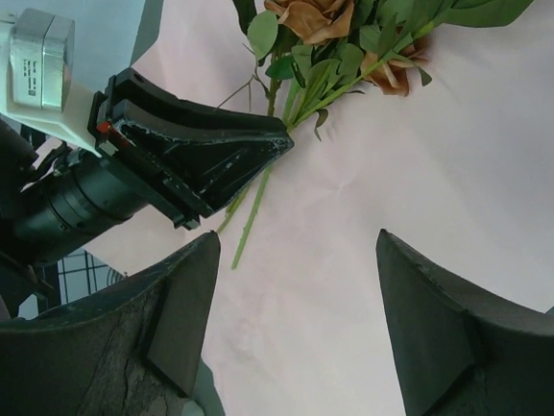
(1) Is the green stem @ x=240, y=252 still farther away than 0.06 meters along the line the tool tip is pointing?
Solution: Yes
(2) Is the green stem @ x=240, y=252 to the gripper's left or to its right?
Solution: The green stem @ x=240, y=252? left.
